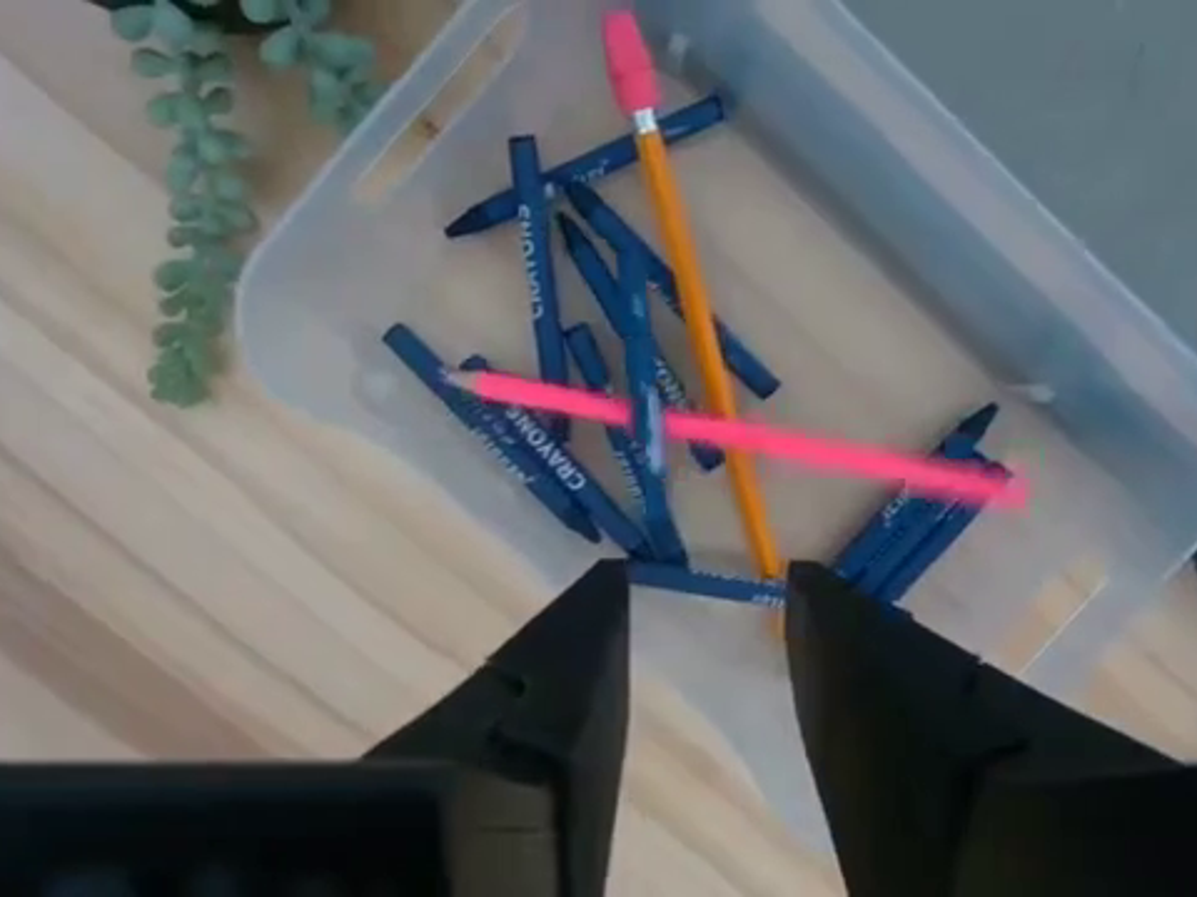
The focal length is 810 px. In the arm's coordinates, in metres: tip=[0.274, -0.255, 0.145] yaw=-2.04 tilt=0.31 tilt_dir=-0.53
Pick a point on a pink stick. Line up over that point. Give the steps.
Pink stick: at (796, 447)
Where the gripper would land: (666, 490)
Gap right in the picture ~ 0.039 m
Gap up in the picture ~ 0.013 m
Picture right, in the arm's axes = (cos(yaw), sin(yaw)) = (cos(-2.04), sin(-2.04)) = (-0.452, -0.892)
Picture up, in the arm's axes = (-sin(yaw), cos(yaw)) = (0.892, -0.452)
Move = gap right * picture right + gap up * picture up = 0.039 * (-0.452, -0.892) + 0.013 * (0.892, -0.452) = (-0.006, -0.041) m
Goal = tip + move = (0.274, -0.255) + (-0.006, -0.041) = (0.268, -0.296) m
Distance to move = sqrt((-0.006)**2 + (-0.041)**2) = 0.041 m
Lined up to begin with (within 0.02 m)? 0.041 >= 0.02, so no
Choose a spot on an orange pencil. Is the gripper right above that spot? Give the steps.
Orange pencil: at (697, 297)
Where the gripper would land: (666, 490)
Gap right in the picture ~ 0.007 m
Gap up in the picture ~ 0.056 m
Picture right, in the arm's axes = (cos(yaw), sin(yaw)) = (cos(-2.04), sin(-2.04)) = (-0.452, -0.892)
Picture up, in the arm's axes = (-sin(yaw), cos(yaw)) = (0.892, -0.452)
Move = gap right * picture right + gap up * picture up = 0.007 * (-0.452, -0.892) + 0.056 * (0.892, -0.452) = (0.047, -0.032) m
Goal = tip + move = (0.274, -0.255) + (0.047, -0.032) = (0.321, -0.287) m
Distance to move = sqrt(0.047**2 + (-0.032)**2) = 0.057 m
Lined up (within 0.02 m)? 0.057 >= 0.02, so no
